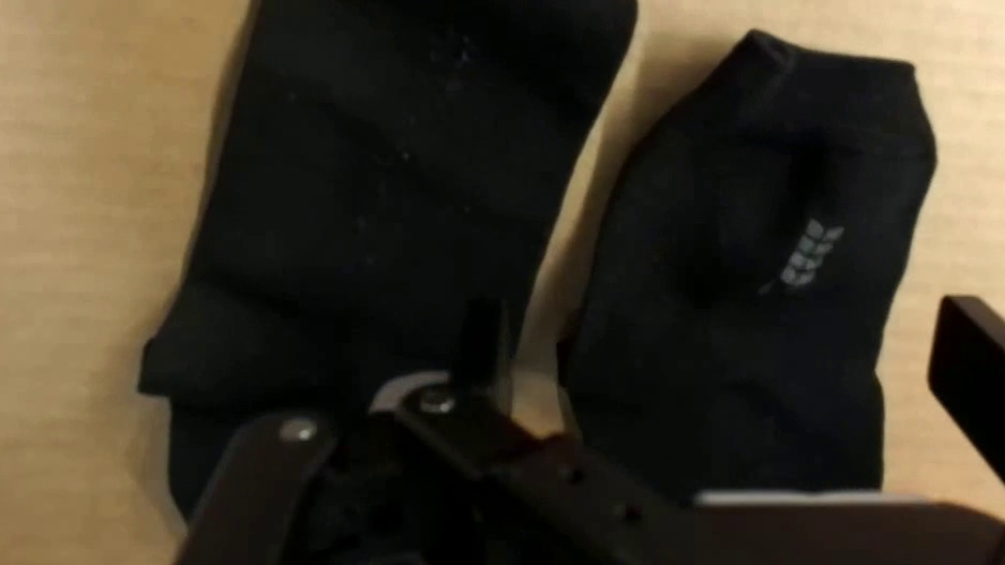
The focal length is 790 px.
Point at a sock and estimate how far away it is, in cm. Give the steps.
Pixel: (719, 354)
Edges: (596, 244), (892, 295)
Size in pixels = sqrt((892 - 596)^2 + (295 - 244)^2) = 300 px
Real size ≈ 7.6 cm
Depth = focal length * real size / size in pixels = 790 * 7.6 / 300 = 20.0 cm
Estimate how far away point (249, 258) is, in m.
0.185
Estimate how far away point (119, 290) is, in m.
0.190
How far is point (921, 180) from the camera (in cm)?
18.9
